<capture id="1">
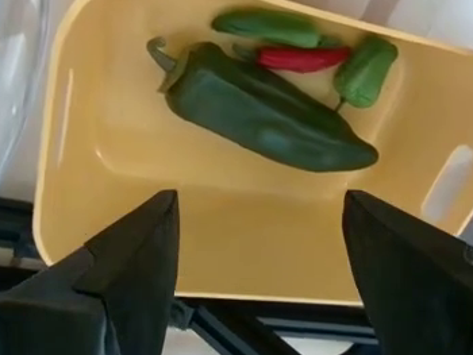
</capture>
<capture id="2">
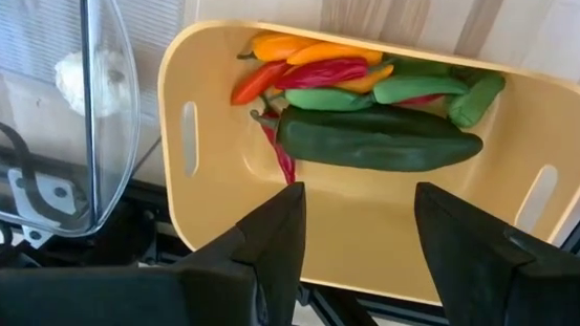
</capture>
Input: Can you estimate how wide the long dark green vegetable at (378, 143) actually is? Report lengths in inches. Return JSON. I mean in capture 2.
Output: {"value_in": 1.6}
